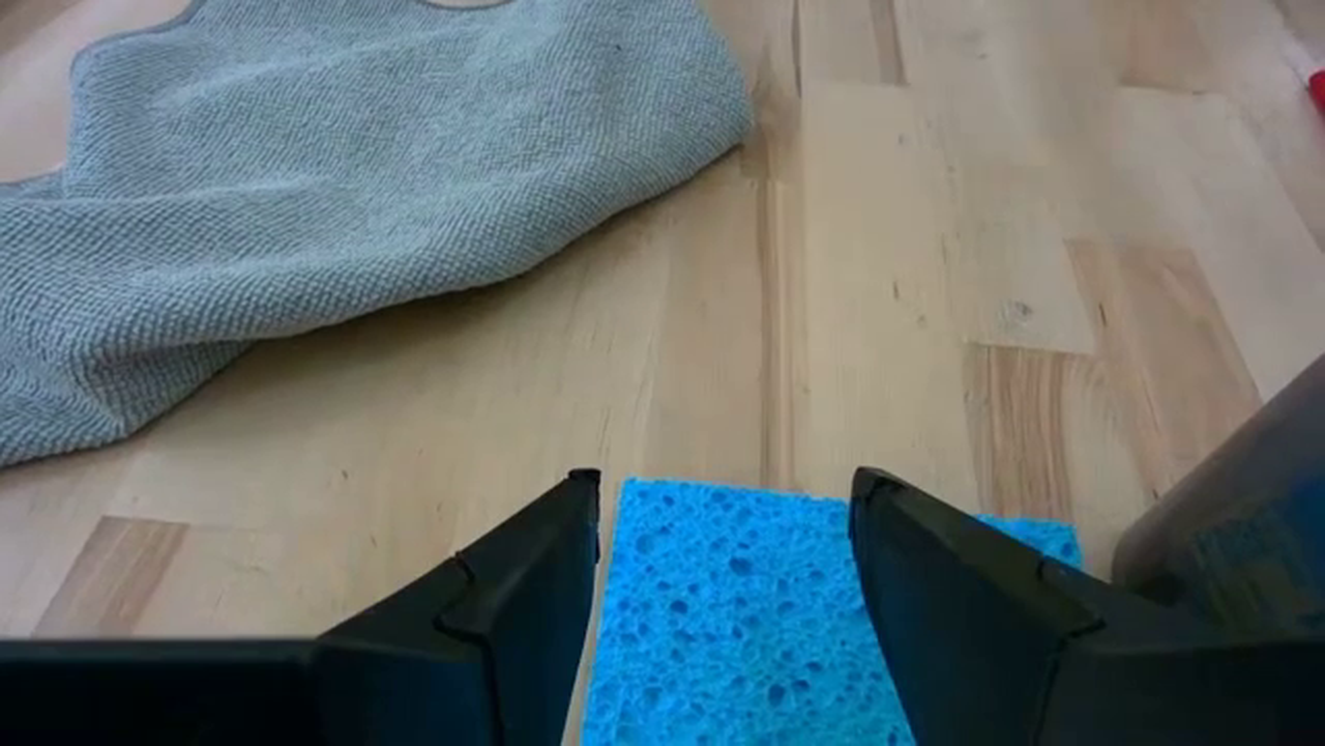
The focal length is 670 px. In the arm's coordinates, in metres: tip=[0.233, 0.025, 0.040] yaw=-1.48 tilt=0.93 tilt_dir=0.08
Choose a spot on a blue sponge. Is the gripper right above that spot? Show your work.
Blue sponge: at (767, 624)
Where the gripper would land: (712, 575)
Gap right in the picture ≈ 0.011 m
Gap up in the picture ≈ -0.010 m
Picture right, in the arm's axes = (cos(yaw), sin(yaw)) = (cos(-1.48), sin(-1.48)) = (0.091, -0.996)
Picture up, in the arm's axes = (-sin(yaw), cos(yaw)) = (0.996, 0.091)
Move = gap right * picture right + gap up * picture up = 0.011 * (0.091, -0.996) + (-0.010) * (0.996, 0.091) = (-0.009, -0.012) m
New position = tip + move = (0.233, 0.025) + (-0.009, -0.012) = (0.224, 0.013) m
Distance to move = sqrt((-0.009)^2 + (-0.012)^2) = 0.015 m
Lined up (within 0.02 m)? 0.015 < 0.02, so yes
